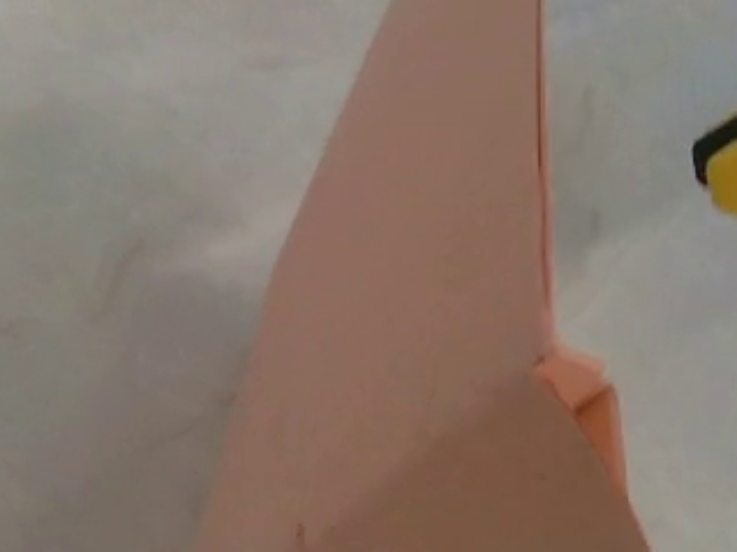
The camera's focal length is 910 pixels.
Question: Compute the depth of the spot at pixel <611, 403> in camera coordinates.
Options: 33 centimetres | 78 centimetres | 51 centimetres | 22 centimetres
Answer: 33 centimetres

Question: Compute the depth of the spot at pixel <613, 368> in camera coordinates.
Options: 36 centimetres | 24 centimetres
Answer: 36 centimetres

Question: Compute the depth of the spot at pixel <618, 130> in camera coordinates.
Options: 30 centimetres | 48 centimetres
Answer: 48 centimetres

Question: Compute the depth of the spot at pixel <204, 379> in camera coordinates.
Options: 123 centimetres | 58 centimetres | 13 centimetres | 27 centimetres
Answer: 27 centimetres

Question: Compute the depth of the spot at pixel <276, 24> in camera coordinates.
Options: 42 centimetres | 29 centimetres
Answer: 42 centimetres

Question: Compute the depth of the spot at pixel <5, 47> in camera coordinates.
Options: 33 centimetres | 59 centimetres
Answer: 33 centimetres

Question: How far away from the viewer does the spot at pixel <710, 472> sit?
Options: 18 centimetres | 34 centimetres | 9 centimetres | 66 centimetres
Answer: 34 centimetres

